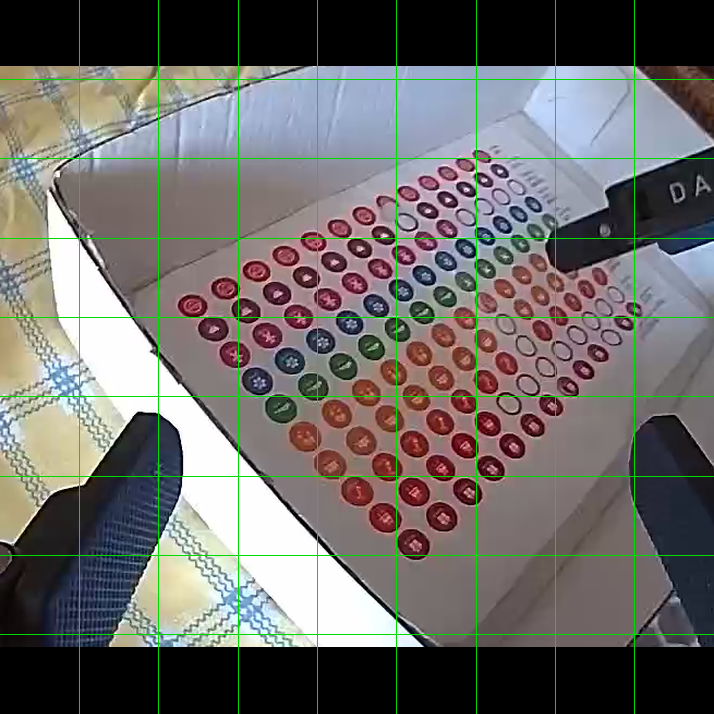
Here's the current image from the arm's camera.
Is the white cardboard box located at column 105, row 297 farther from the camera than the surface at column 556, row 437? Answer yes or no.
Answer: no
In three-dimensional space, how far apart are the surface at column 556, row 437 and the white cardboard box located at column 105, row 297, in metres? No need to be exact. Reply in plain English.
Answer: About 0.19m apart.
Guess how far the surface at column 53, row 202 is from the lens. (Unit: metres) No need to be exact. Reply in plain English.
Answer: 0.17m or so.
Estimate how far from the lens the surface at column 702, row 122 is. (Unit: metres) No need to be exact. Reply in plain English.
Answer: It's about 0.38m away.
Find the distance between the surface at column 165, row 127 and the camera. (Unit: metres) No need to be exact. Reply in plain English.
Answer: Roughly 0.20m from the viewpoint.
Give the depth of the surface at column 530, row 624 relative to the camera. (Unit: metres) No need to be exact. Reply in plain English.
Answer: It's 0.21m away.
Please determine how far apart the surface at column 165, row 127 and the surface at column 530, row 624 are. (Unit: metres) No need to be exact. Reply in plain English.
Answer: It's about 0.20m.
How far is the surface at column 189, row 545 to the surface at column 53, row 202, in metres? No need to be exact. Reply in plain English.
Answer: Close to 0.11m.
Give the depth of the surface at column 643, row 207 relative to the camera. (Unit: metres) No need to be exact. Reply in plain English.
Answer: Roughly 0.20m from the viewpoint.
